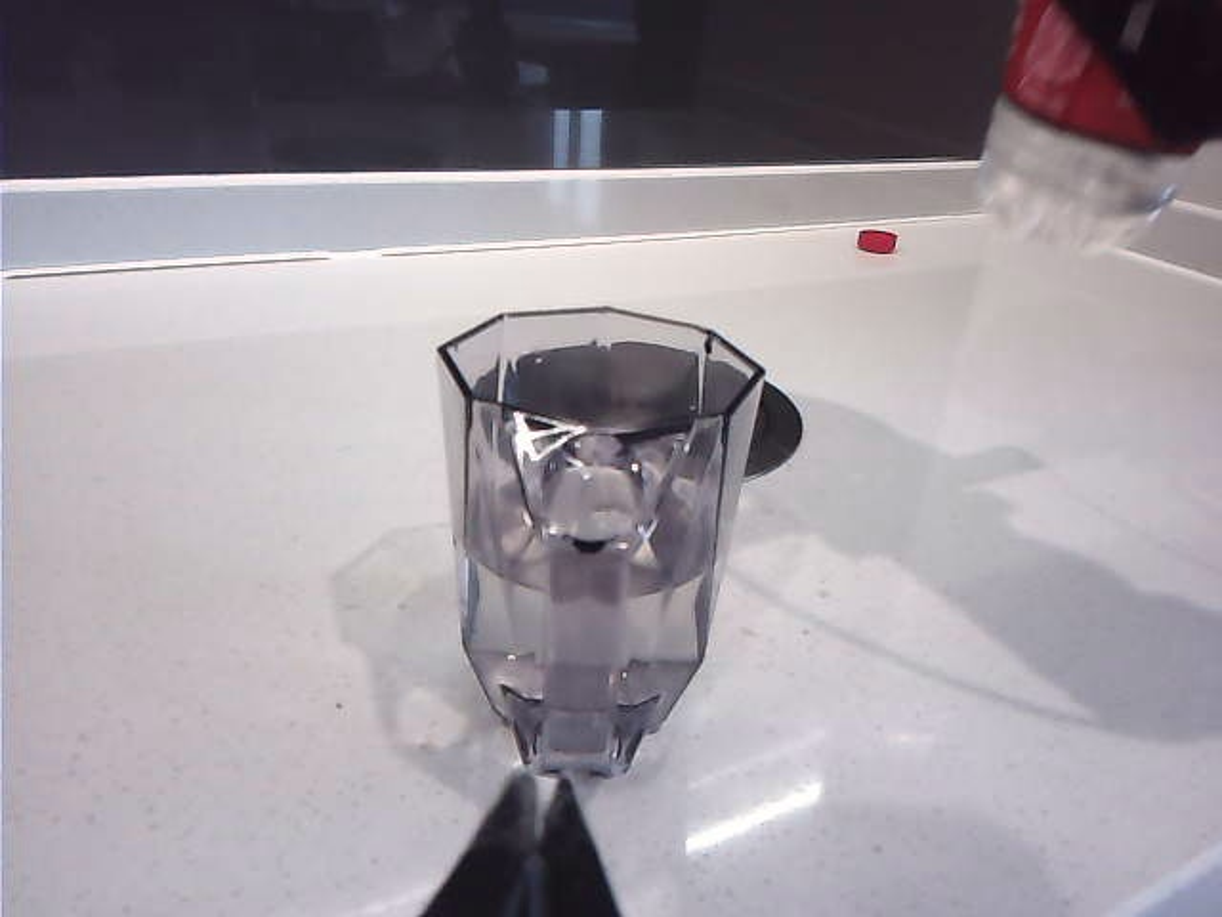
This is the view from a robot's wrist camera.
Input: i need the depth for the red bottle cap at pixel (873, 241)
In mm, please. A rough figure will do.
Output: 756 millimeters from the camera.
